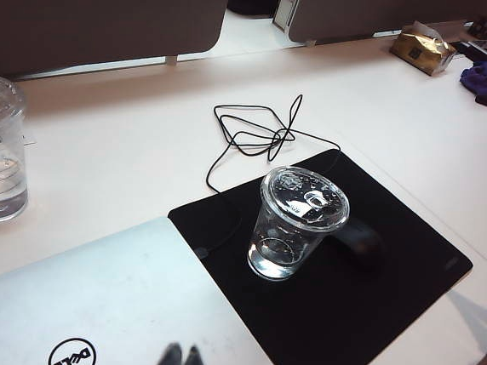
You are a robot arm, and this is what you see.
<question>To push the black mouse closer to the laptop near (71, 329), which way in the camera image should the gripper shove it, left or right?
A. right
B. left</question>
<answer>B. left</answer>
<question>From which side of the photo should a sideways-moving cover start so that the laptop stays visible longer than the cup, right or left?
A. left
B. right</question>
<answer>B. right</answer>
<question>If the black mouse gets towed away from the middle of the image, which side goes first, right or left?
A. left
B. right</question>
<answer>B. right</answer>
